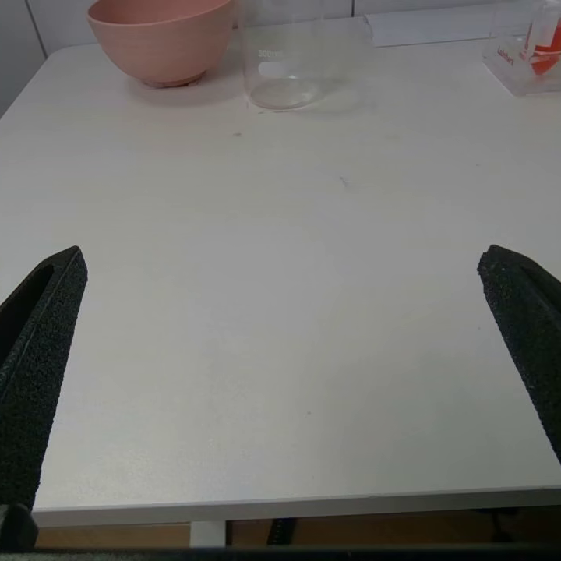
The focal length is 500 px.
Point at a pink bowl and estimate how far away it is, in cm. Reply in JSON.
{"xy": [163, 37], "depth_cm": 45.1}
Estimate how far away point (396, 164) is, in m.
0.37
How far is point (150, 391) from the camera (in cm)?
25.4
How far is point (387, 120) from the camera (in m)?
0.41
